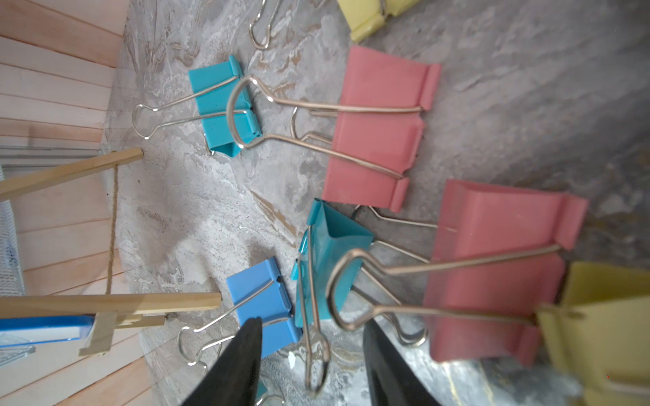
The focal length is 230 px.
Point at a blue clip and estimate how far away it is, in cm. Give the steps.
Pixel: (269, 306)
Edge pixels: (238, 318), (289, 299)
Size in the image = √((289 − 238)² + (318 − 299)²) = 54 px
Real size ≈ 3.5 cm
Depth = focal length × real size / size in the image = 230 × 3.5 / 54 = 14.9 cm
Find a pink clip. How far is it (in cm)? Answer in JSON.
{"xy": [384, 79], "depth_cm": 7.8}
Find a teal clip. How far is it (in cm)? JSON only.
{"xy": [206, 76], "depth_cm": 14.2}
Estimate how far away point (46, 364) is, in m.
0.424
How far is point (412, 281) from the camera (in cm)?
9.6
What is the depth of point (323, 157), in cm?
11.6
